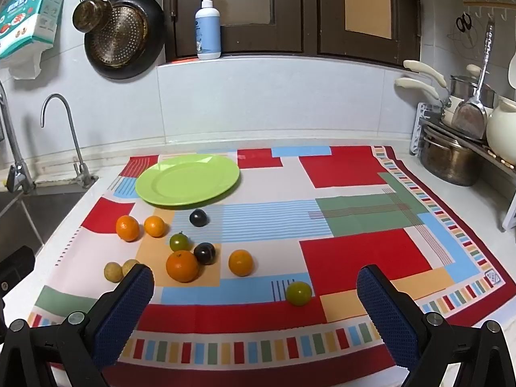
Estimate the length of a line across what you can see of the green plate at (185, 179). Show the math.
Actual span ≈ 21.5 cm
Edges: (135, 188), (239, 171)
Span in pixels = √((239 - 135)² + (188 - 171)²) = 105 px
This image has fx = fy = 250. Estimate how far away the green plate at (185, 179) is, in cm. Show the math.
Distance from the camera = focal length × actual span / span in pixels = 250 × 21.5 / 105 = 51.2 cm
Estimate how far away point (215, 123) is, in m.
0.591
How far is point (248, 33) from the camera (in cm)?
53.7
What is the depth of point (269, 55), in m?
0.569
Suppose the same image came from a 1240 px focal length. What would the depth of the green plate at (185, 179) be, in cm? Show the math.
Distance from the camera = focal length × actual span / span in pixels = 1240 × 21.5 / 105 = 253.9 cm
